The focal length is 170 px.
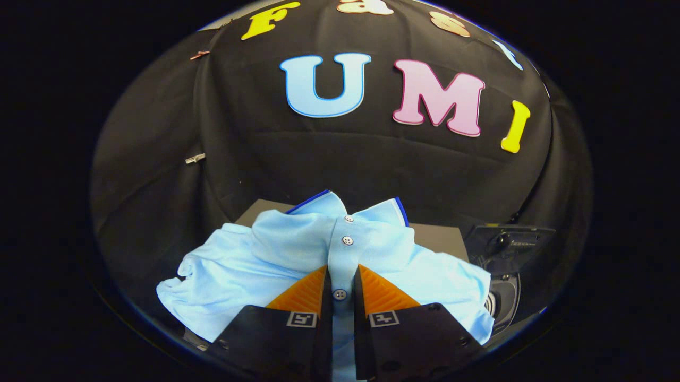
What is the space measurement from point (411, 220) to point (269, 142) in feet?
2.79

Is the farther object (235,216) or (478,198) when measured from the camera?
(235,216)

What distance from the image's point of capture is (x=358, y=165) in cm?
72.7

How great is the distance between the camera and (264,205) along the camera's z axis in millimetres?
338

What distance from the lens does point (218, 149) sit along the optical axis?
28.47 inches

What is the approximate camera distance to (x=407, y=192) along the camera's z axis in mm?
768

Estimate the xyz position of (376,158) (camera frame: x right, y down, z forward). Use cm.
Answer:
(13.4, -17.2, 69.5)

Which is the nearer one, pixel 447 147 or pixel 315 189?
pixel 447 147

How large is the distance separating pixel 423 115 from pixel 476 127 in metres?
0.27

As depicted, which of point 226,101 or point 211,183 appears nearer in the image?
point 226,101

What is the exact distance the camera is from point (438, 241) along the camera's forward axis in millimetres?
248

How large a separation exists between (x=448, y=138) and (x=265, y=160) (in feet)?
2.78

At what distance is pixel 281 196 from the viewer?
2.912 ft

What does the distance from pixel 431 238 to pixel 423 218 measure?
0.64 meters

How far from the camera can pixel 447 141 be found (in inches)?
23.36

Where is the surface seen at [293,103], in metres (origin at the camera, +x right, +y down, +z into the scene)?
(-0.213, -0.431, 0.588)

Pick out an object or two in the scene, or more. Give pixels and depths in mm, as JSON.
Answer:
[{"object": "flat grey worktop", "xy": [441, 237], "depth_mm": 255}]

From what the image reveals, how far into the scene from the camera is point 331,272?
4.75 inches
